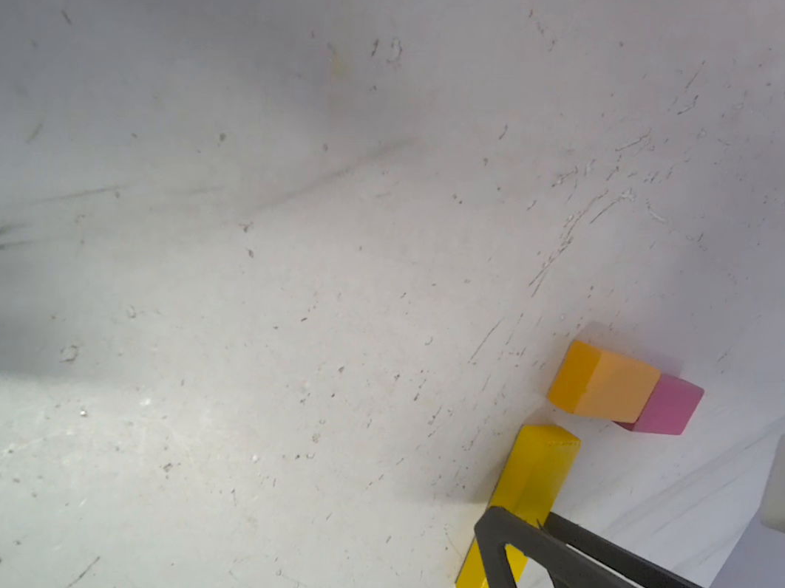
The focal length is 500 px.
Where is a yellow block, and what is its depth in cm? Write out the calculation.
Pixel: (603, 386)
Edges: (593, 416), (614, 352)
Size in the image = sqrt((614 - 593)^2 + (416 - 352)^2) = 67 px
Real size: about 3.0 cm
Depth = focal length * real size / size in the image = 500 * 3.0 / 67 = 22.4 cm
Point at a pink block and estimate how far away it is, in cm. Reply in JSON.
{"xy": [673, 402], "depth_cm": 26.9}
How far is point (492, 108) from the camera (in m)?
0.15
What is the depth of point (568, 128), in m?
0.17
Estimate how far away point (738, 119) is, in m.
0.22
